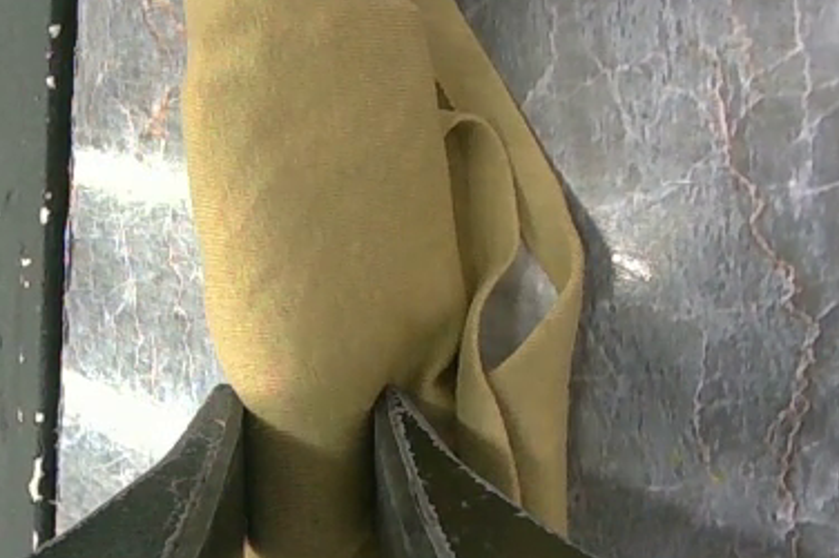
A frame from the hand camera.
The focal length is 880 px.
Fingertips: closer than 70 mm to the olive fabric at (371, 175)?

yes

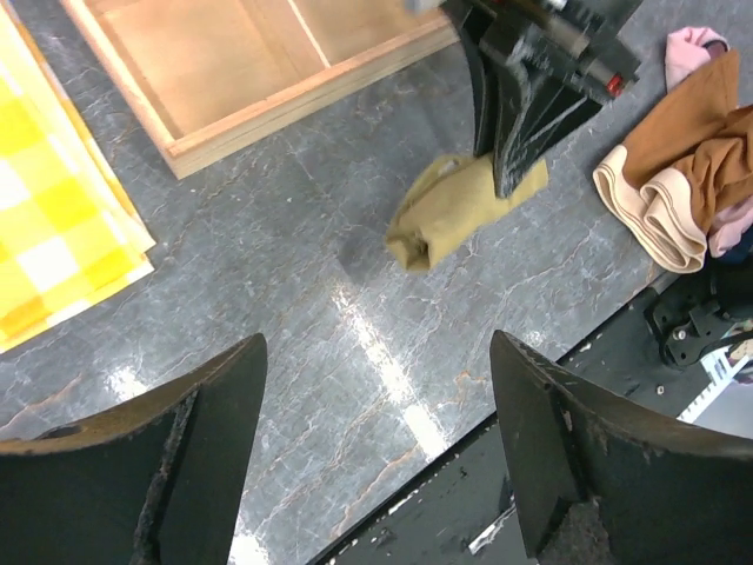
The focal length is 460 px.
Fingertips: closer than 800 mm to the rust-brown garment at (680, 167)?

yes

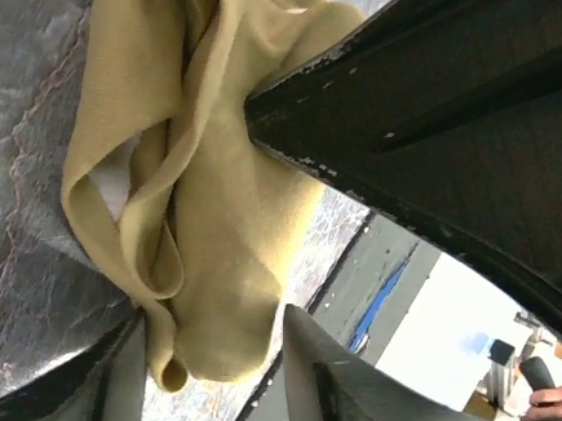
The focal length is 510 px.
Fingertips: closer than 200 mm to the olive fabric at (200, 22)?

yes

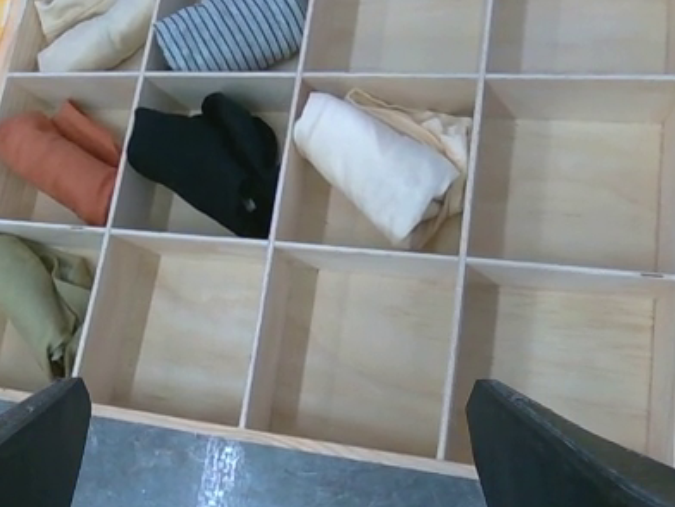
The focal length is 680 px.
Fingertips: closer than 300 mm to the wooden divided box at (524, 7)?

no

